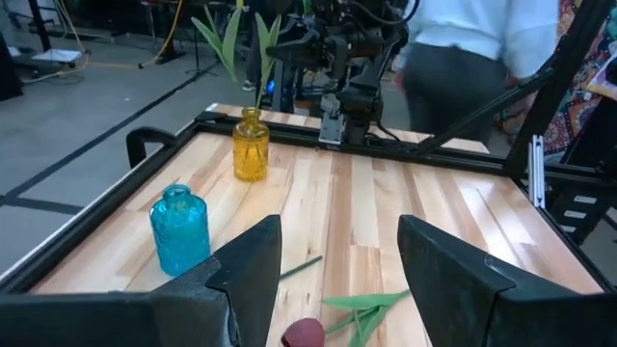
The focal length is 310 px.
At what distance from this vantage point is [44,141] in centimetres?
229.3

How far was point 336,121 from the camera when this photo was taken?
0.813m

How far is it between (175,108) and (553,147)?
344.9 centimetres

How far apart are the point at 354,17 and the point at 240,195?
13.52 inches

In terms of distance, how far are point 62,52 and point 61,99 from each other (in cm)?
123.9

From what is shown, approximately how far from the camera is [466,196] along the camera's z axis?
0.621 m

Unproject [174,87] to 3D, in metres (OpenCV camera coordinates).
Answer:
(-1.584, -1.028, 3.571)

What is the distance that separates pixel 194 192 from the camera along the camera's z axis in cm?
53.5

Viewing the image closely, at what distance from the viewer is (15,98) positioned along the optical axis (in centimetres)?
284.8

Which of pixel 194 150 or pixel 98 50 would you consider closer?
pixel 194 150

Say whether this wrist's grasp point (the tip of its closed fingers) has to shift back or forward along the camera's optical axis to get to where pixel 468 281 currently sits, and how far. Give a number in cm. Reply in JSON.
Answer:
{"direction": "back", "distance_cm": 4.3}

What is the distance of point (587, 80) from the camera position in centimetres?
240.8

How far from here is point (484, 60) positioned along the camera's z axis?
873 millimetres

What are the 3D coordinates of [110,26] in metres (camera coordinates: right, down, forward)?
(-3.064, -2.285, 4.697)

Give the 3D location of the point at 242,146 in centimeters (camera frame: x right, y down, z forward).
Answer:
(-12.2, -5.2, 54.9)

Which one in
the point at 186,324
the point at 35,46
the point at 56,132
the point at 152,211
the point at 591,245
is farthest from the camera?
the point at 35,46

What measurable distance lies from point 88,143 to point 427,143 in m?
2.552

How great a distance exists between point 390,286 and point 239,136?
0.343 metres

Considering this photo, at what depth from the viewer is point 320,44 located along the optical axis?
467 millimetres

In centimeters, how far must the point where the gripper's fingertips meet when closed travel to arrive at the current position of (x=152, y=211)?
31.1

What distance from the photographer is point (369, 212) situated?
54.1 cm

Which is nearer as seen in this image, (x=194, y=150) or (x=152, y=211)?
(x=152, y=211)

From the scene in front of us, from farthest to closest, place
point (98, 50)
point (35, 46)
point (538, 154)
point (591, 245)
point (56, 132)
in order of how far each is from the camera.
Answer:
1. point (98, 50)
2. point (35, 46)
3. point (56, 132)
4. point (591, 245)
5. point (538, 154)

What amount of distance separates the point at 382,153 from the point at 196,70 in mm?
4057

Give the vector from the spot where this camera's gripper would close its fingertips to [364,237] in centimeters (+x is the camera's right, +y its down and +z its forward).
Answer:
(7.2, 7.5, 37.4)

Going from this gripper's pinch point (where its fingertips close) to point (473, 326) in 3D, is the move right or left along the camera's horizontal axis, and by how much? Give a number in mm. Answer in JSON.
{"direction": "right", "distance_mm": 24}

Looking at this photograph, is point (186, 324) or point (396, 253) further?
point (396, 253)
